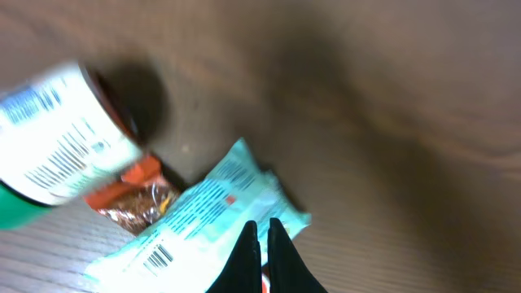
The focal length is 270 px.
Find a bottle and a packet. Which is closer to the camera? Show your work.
Bottle: at (69, 146), depth ≈ 12.5 cm
Packet: at (134, 200), depth ≈ 18.0 cm
Depths: 12.5 < 18.0
Closer: bottle
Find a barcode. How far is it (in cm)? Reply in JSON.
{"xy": [29, 102], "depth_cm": 12.5}
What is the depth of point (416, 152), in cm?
23.9
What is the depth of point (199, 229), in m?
0.174
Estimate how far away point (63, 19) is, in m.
0.192
